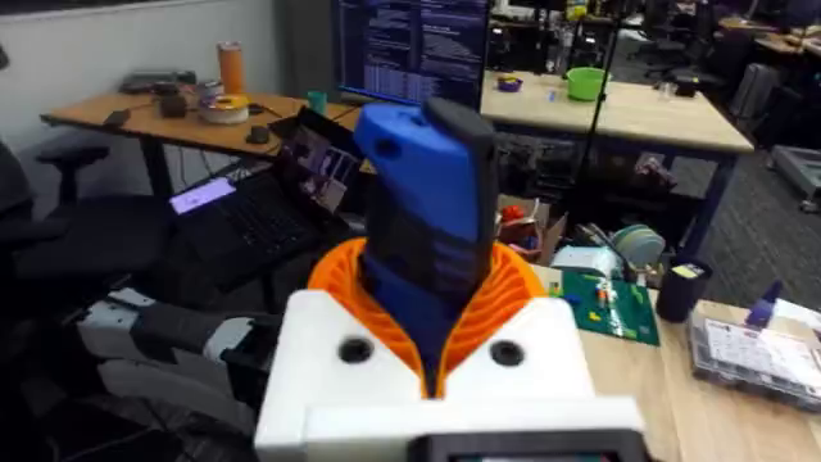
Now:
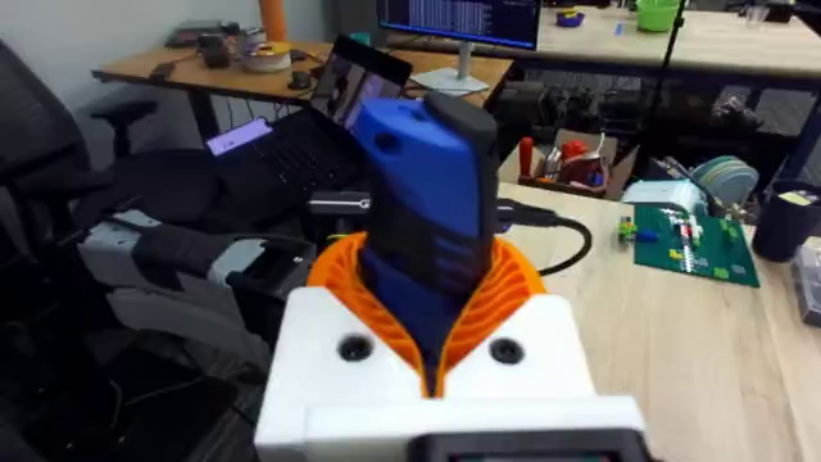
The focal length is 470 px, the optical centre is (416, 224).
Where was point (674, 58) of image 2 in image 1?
[599, 127]
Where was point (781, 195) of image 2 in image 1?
[674, 269]
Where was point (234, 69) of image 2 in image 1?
[190, 120]
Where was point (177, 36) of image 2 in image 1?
[131, 82]
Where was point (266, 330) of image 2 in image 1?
[253, 398]
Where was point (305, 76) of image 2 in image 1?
[264, 131]
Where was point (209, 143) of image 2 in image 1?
[172, 200]
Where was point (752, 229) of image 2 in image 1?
[656, 293]
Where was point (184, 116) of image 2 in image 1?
[133, 159]
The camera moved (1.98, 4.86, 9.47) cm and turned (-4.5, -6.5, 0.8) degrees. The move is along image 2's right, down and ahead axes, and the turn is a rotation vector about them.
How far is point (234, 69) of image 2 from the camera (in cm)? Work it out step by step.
Match in image 1: (190, 120)
Lens distortion: small
Corrected for the turn = (190, 120) rotated by (4.5, 6.5, -0.8) degrees = (247, 89)
Disparity in y = 89 - 69 = 20 px
Pixels from centre = 89 - 224 = -135 px
Depth = (focal length · move down - pixels from centre · move ahead) / disparity = (470 · 4.86 - (-135) · 9.47) / 20 = (2284.2 - (-1278.45)) / 20 = 3562.65 / 20 = 178.1 cm
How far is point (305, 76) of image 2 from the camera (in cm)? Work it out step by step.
Match in image 1: (264, 131)
Lens distortion: small
Corrected for the turn = (264, 131) rotated by (4.5, 6.5, -0.8) degrees = (317, 97)
Disparity in y = 97 - 76 = 21 px
Pixels from centre = 97 - 224 = -127 px
Depth = (focal length · move down - pixels from centre · move ahead) / disparity = (470 · 4.86 - (-127) · 9.47) / 21 = (2284.2 - (-1202.69)) / 21 = 3486.89 / 21 = 166.0 cm
